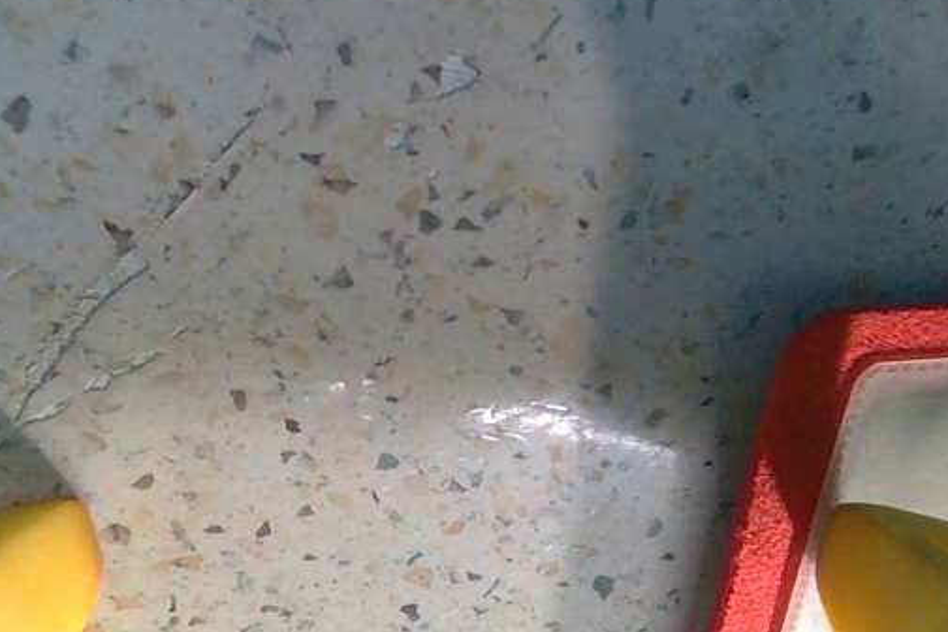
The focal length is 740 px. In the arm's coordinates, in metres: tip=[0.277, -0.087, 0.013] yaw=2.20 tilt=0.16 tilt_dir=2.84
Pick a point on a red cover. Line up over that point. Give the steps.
Red cover: at (830, 352)
Spot straight below the gripper: (449, 515)
Error right in the image ≈ 0.046 m
Error up in the image ≈ 0.024 m
Image right, in the arm's axes = (cos(yaw), sin(yaw)) = (cos(2.20), sin(2.20)) = (-0.589, 0.808)
Image up, in the arm's axes = (-sin(yaw), cos(yaw)) = (-0.808, -0.589)
Move = error right · image right + error up · image up = 0.046 · (-0.589, 0.808) + 0.024 · (-0.808, -0.589) = (-0.046, 0.023) m
Goal = tip + move = (0.277, -0.087) + (-0.046, 0.023) = (0.231, -0.064) m
Distance to move = √((-0.046)² + 0.023²) = 0.051 m
Lined up before the move (within 0.02 m)? 0.051 ≥ 0.02, so no
